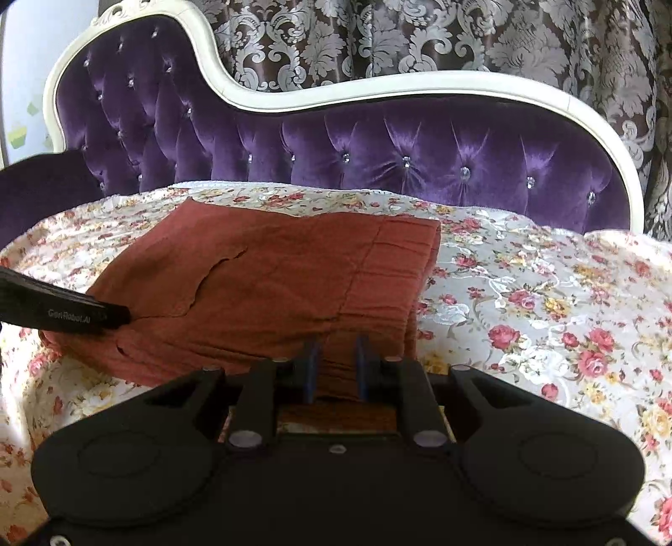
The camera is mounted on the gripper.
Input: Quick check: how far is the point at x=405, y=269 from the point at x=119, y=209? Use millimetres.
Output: about 561 mm
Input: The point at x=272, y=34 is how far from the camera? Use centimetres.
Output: about 49.2 cm
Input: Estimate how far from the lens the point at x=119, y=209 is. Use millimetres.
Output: about 485 mm
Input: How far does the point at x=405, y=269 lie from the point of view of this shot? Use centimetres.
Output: about 19.6 cm
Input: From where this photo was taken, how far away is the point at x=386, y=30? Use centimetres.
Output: about 37.8 cm
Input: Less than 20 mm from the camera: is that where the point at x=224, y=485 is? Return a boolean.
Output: false
